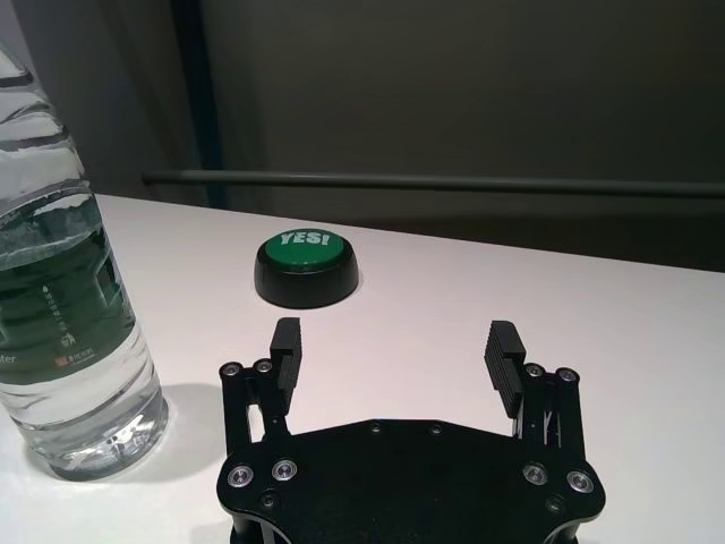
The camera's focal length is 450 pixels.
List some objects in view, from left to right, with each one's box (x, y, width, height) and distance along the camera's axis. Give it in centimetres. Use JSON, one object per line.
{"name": "black metal rod", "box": [143, 170, 582, 28], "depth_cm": 77.4}
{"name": "green and black button", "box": [255, 229, 104, 79], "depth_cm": 34.5}

